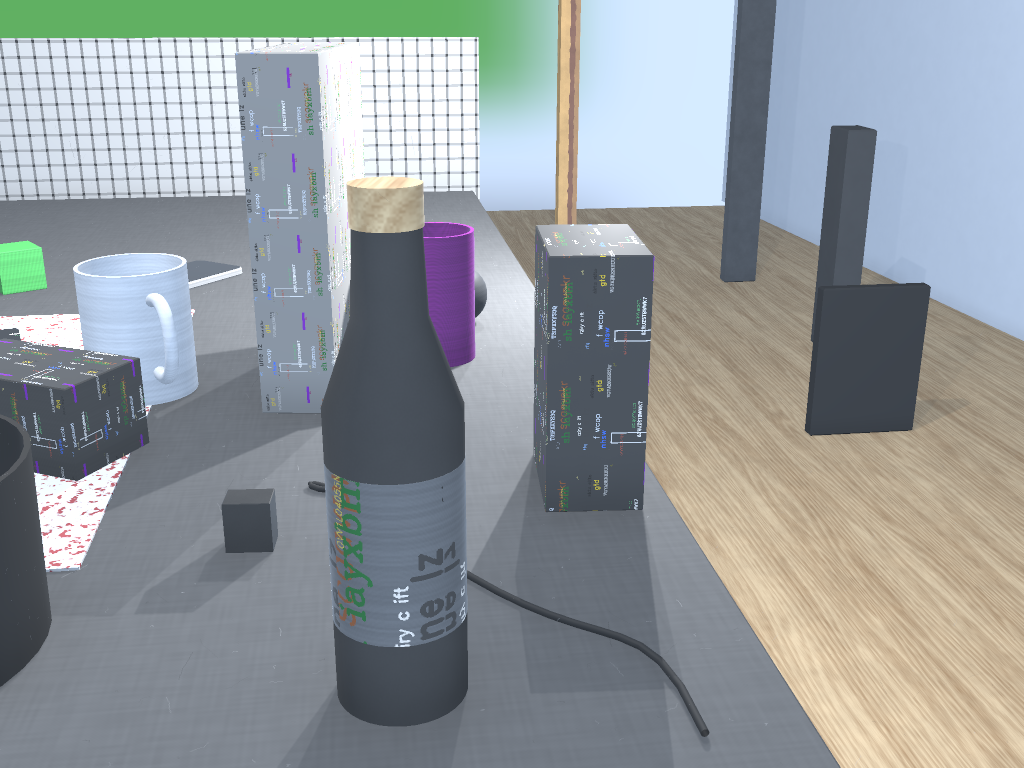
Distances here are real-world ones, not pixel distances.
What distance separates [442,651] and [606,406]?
0.23 meters

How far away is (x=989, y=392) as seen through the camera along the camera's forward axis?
2.91m

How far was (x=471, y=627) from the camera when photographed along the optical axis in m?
0.56

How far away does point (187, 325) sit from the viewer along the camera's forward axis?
867 mm

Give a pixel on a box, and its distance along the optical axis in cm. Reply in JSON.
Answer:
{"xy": [591, 365], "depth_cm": 65.1}

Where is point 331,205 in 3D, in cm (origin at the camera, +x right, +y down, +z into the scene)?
(-13.2, -13.1, 81.1)

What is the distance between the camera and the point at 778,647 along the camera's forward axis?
1.77 metres

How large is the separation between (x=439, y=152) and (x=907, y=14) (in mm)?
2715

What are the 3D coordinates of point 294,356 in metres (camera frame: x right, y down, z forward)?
(-0.163, -0.021, 0.827)

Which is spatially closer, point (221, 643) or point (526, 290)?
point (221, 643)

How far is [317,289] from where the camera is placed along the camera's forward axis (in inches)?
31.89

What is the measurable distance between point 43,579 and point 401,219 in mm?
272

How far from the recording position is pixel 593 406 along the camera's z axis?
0.66 m

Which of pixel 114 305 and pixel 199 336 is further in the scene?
pixel 199 336

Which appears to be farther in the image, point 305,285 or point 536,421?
point 305,285

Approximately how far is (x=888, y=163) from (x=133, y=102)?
10.093 feet

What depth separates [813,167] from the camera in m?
4.63

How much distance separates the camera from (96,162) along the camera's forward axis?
172.0cm

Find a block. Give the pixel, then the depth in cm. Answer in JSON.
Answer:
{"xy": [250, 520], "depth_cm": 62.5}
